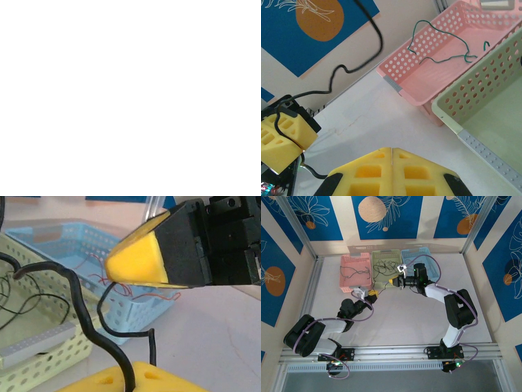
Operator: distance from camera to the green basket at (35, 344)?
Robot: 239mm
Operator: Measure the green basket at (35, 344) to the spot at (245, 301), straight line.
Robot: 561mm
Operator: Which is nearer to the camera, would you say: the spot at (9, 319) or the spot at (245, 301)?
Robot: The spot at (9, 319)
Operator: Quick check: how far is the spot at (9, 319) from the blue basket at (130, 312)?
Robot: 172mm
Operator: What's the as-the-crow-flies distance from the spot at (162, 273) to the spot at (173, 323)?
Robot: 325mm
